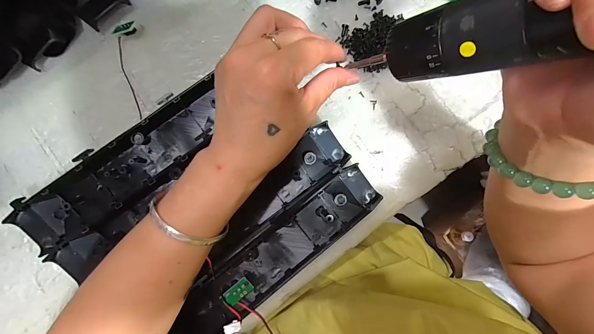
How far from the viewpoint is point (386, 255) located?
343 mm

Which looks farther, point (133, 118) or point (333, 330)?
point (133, 118)

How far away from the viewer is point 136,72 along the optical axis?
28.6cm

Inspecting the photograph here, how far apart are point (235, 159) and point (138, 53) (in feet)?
0.644

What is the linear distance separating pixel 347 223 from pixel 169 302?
17.1 cm

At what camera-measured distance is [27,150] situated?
0.887ft

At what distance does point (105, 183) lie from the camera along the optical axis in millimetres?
278

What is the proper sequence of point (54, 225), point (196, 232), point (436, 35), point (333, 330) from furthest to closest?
point (54, 225)
point (333, 330)
point (196, 232)
point (436, 35)

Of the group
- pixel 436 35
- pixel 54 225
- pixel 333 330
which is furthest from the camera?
pixel 54 225

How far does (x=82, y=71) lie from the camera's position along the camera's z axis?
277 mm

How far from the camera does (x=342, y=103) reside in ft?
0.971

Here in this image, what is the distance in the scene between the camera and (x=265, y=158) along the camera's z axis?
18.3 centimetres

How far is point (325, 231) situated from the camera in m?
0.283

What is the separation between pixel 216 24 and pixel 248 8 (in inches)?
1.48

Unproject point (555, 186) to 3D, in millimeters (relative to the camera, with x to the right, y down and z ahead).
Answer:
(150, 11, 159)

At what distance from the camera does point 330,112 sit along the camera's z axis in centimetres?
29.5

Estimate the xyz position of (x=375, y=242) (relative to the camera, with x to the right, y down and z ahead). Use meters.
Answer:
(0.105, 0.100, 0.367)

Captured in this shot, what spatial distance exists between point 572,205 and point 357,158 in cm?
16.5

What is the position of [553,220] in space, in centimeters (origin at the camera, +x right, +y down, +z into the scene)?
(17.5, 3.7, 18.7)

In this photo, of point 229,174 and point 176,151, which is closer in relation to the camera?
point 229,174

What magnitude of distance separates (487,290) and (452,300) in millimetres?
87

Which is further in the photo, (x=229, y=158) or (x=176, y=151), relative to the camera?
(x=176, y=151)

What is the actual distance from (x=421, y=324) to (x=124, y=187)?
0.275m
